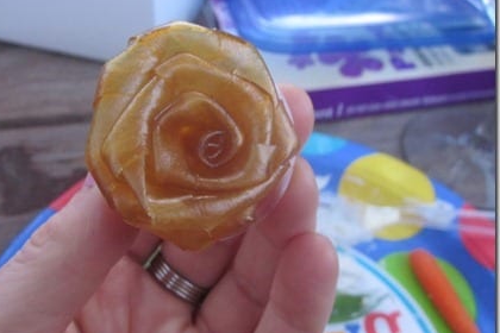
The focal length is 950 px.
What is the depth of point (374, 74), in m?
0.340
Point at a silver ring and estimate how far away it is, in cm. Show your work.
Position in the image: (175, 281)
Endpoints: (150, 261), (201, 301)
Size in the image = √((201 − 150)² + (301 − 261)²) = 65 px
Real size ≈ 1.9 cm
Depth = focal length × real size / size in the image = 950 × 1.9 / 65 = 27.8 cm
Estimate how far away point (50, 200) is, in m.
0.303
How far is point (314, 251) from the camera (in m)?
0.241
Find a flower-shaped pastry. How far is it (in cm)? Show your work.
Position in the image: (188, 136)
Endpoints: (172, 24), (207, 243)
Size in the image = √((207 − 172)² + (243 − 24)²) = 222 px
Real size ≈ 4.7 cm
Depth = focal length × real size / size in the image = 950 × 4.7 / 222 = 20.1 cm
